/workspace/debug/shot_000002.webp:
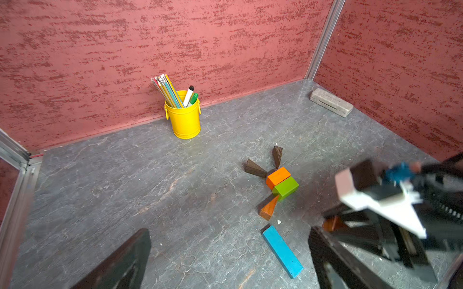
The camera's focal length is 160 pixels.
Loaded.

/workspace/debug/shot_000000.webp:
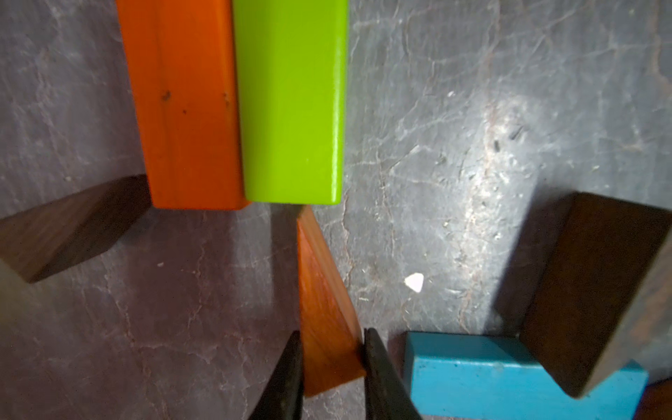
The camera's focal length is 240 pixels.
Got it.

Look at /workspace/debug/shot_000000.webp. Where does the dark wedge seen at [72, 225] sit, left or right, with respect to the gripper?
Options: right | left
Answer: left
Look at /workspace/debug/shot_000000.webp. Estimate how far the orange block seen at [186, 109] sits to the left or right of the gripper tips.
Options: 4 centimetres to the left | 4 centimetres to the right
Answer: 4 centimetres to the left
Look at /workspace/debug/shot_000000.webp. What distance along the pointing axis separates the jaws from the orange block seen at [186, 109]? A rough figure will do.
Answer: 1 centimetre.
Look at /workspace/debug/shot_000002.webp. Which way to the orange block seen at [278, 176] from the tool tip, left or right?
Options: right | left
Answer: right
